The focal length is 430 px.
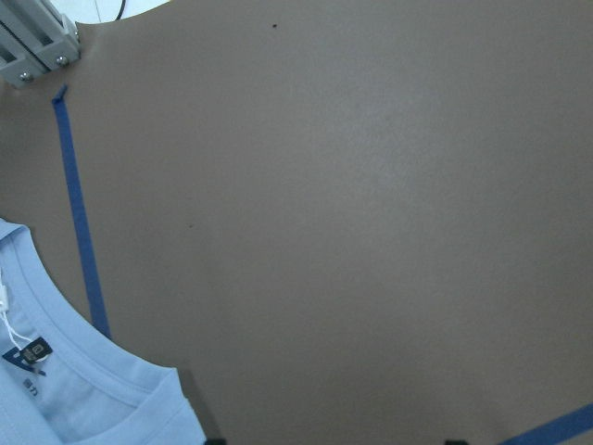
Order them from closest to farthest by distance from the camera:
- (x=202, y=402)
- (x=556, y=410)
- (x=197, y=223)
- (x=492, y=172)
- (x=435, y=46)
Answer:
(x=556, y=410)
(x=202, y=402)
(x=492, y=172)
(x=197, y=223)
(x=435, y=46)

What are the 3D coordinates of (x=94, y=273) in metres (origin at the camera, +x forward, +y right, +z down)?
(0.287, -0.136, 0.035)

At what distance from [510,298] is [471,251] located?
3.3 centimetres

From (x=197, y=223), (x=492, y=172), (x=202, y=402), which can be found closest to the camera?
(x=202, y=402)

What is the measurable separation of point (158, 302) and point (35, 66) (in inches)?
9.17

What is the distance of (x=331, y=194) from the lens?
0.914 ft

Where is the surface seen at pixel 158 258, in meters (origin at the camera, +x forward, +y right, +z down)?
(0.283, -0.092, 0.024)

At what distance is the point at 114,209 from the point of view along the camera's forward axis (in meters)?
0.303

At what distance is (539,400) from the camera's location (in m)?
0.216

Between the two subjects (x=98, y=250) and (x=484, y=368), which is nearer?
(x=484, y=368)

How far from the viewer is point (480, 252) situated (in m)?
0.248

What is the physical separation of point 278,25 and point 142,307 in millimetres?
238

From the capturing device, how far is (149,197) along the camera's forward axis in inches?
11.87

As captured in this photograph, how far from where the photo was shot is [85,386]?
0.257 metres

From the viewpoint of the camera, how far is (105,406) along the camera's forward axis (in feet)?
0.824

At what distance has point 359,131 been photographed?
11.53 inches

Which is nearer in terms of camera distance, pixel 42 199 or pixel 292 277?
pixel 292 277

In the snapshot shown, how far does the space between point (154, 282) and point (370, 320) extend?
13.9 cm

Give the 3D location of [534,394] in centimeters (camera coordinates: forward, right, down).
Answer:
(21.7, 12.0, 8.8)

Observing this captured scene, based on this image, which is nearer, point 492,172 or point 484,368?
point 484,368

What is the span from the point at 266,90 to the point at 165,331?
184 mm

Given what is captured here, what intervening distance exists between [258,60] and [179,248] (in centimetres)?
15.8

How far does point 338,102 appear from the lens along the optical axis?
0.305 meters
